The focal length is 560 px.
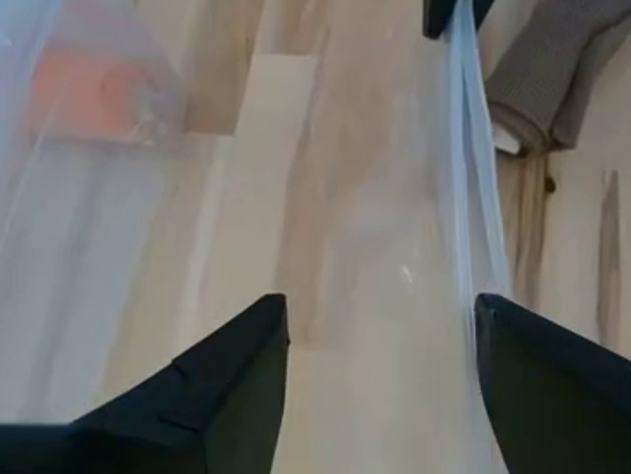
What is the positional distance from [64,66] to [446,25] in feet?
0.66

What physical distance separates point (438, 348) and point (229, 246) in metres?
0.12

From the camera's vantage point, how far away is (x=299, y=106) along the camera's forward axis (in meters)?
0.31

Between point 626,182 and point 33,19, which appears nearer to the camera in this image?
point 33,19

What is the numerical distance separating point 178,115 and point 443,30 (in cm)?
20.7

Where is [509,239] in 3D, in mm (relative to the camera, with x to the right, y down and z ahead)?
(95, 1, 275)

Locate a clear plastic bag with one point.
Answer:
(439,256)

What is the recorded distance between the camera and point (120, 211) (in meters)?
0.31

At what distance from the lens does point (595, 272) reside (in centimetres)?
26.4

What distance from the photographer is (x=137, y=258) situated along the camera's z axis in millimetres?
305

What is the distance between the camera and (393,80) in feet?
1.01

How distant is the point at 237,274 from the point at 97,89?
117mm

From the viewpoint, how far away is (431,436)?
0.26 metres

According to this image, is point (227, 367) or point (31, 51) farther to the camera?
point (31, 51)

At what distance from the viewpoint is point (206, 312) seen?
29.1cm

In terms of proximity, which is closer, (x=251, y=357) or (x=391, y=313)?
(x=251, y=357)

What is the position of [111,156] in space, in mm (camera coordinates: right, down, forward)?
(-119, -47, 325)

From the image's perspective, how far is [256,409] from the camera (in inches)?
3.23
